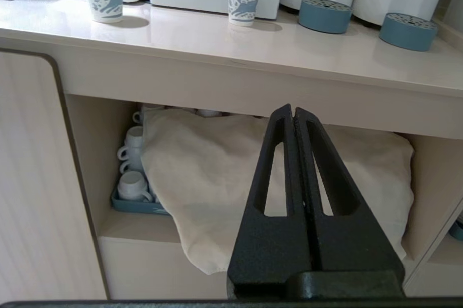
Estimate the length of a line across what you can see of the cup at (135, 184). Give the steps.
Actual span ≈ 7.4 cm
Opposite edges: (134, 200), (136, 171)
Apparent span = √((136 - 134)² + (200 - 171)²) = 29 px
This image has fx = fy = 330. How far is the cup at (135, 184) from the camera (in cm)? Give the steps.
Depth = focal length · actual span / apparent span = 330 · 7.4 / 29 = 84.2 cm
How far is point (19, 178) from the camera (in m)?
0.650
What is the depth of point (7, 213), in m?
0.704
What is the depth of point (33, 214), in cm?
70.8
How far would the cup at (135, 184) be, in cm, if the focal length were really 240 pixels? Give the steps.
Depth = focal length · actual span / apparent span = 240 · 7.4 / 29 = 61.2 cm
